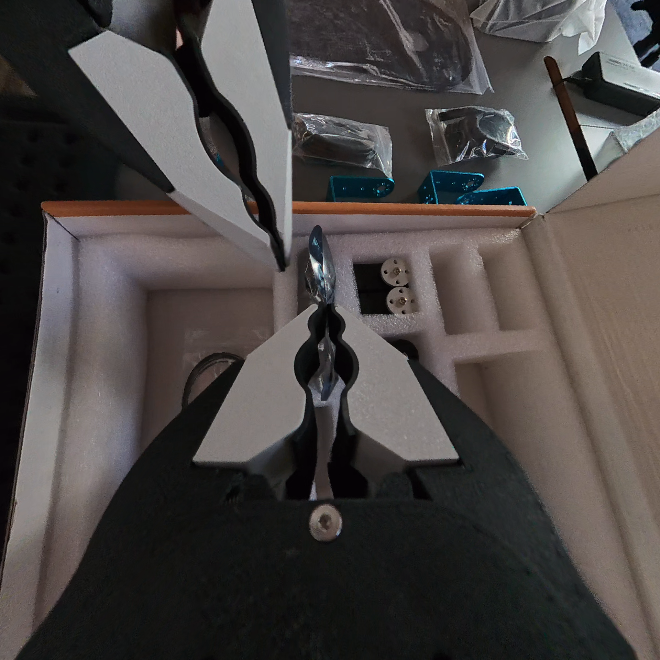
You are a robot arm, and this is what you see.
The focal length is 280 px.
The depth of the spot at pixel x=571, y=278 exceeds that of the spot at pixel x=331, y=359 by 1.5 inches.
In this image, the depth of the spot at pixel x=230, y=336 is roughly 8.1 inches.
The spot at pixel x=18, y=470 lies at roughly 4.2 inches from the camera.
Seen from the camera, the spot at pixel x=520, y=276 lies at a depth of 7.4 inches.
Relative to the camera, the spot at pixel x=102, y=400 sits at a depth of 5.4 inches.
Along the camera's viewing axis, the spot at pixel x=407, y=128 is 12.0 inches out.
